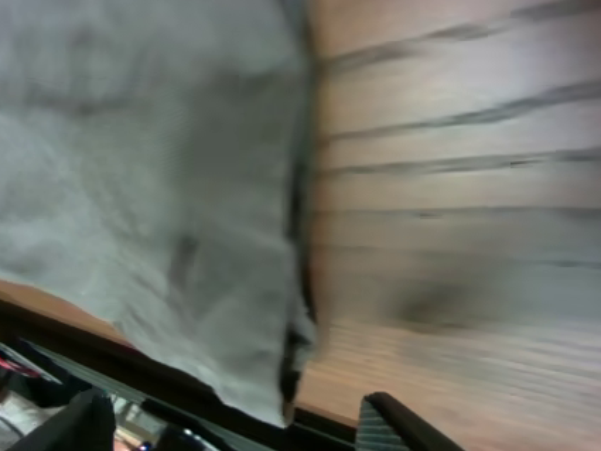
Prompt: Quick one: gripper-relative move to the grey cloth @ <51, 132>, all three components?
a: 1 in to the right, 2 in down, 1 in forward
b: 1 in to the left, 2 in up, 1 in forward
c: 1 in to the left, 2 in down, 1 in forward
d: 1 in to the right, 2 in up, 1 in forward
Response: b

